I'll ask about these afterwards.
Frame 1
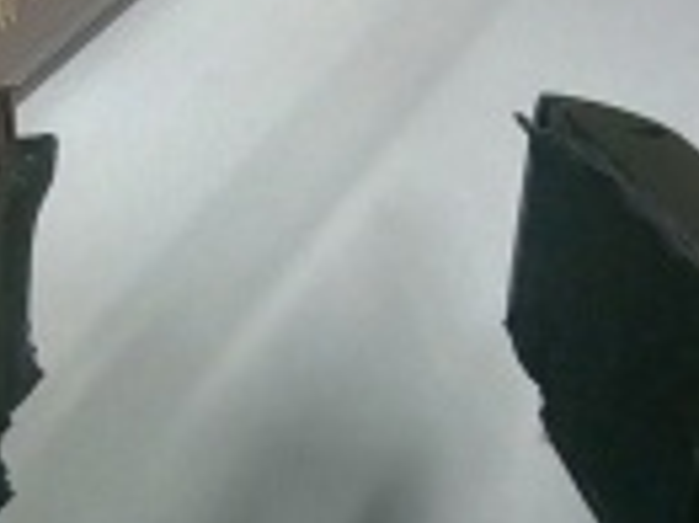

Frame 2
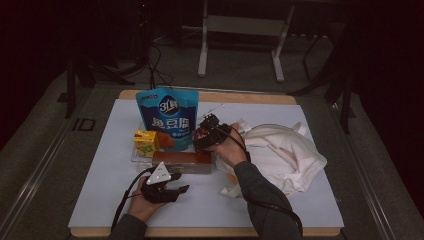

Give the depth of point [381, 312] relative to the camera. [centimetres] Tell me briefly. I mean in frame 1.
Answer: Point [381, 312] sits 13.5 cm from the camera.
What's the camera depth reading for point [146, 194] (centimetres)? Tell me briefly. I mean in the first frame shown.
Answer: Point [146, 194] appears at a camera distance of 13.6 cm.
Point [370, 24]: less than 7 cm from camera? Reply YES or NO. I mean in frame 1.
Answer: NO.
